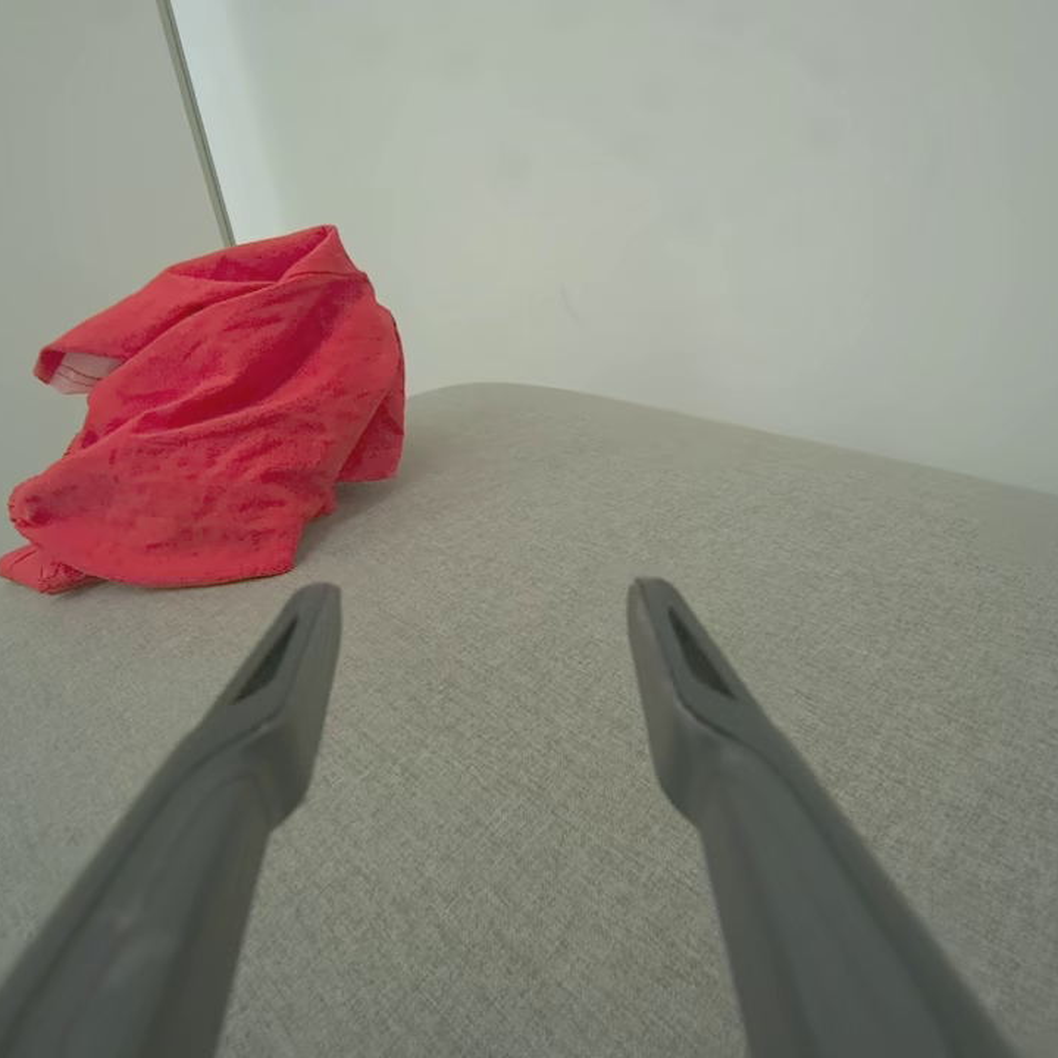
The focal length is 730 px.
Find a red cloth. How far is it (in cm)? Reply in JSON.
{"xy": [244, 413], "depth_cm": 32.5}
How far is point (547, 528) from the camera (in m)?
0.337
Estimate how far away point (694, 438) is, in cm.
43.1
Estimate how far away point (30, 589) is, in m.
0.382
